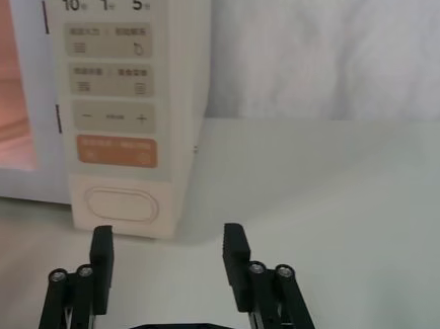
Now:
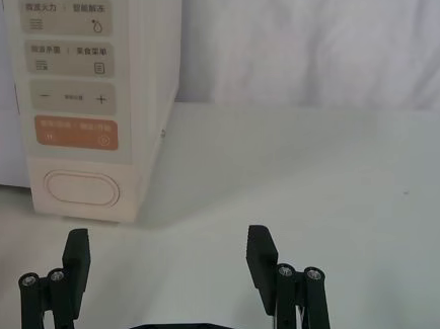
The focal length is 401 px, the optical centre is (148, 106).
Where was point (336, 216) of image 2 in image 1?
[375, 232]
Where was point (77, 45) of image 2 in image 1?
[119, 67]
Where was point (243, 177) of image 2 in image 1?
[278, 193]
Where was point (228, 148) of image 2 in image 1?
[261, 163]
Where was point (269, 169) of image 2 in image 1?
[303, 185]
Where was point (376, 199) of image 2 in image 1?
[416, 216]
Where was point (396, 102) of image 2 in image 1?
[431, 115]
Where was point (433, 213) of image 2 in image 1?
out of view
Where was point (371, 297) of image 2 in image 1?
[418, 317]
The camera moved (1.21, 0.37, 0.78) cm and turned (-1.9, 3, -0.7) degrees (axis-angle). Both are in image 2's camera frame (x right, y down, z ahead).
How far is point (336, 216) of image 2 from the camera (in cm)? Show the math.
Match in image 1: (375, 232)
Lens distortion: small
With the camera's turn undone = (375, 232) rotated by (1.9, -3, 0.7) degrees = (345, 217)
Disparity in x = 345 - 336 = 9 px, too small to triangulate
Estimated depth ≈ 32.9 cm
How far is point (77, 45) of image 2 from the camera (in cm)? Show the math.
Match in image 1: (119, 67)
Lens distortion: small
With the camera's turn undone = (119, 67) rotated by (1.9, -3, 0.7) degrees = (98, 53)
Disparity in x = 98 - 77 = 21 px
Pixels from centre = 98 - 148 = -50 px
Depth = (focal length · move right - pixels from centre · move ahead) / disparity = (401 · 1.21 - (-50) · 0.78) / 21 = (485.21 - (-39)) / 21 = 524.21 / 21 = 25.0 cm
